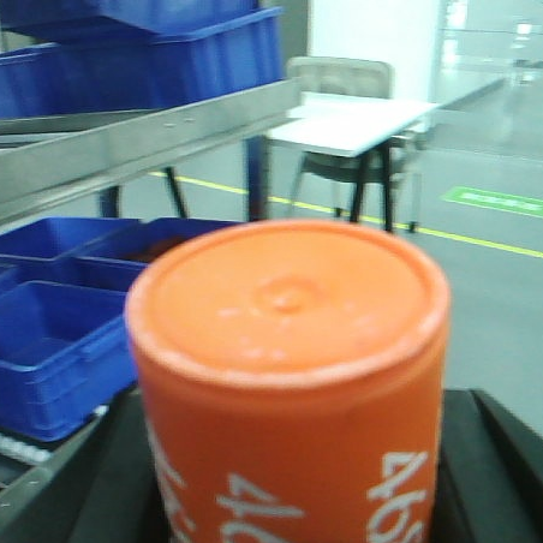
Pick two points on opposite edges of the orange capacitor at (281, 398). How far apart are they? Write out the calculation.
Actual size ≈ 4.1 cm
Edge pixels: (142, 398), (442, 398)
Size in the image = 442 − 142 = 300 px
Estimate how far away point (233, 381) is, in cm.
7.0
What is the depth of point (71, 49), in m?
1.222
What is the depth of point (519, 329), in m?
2.733
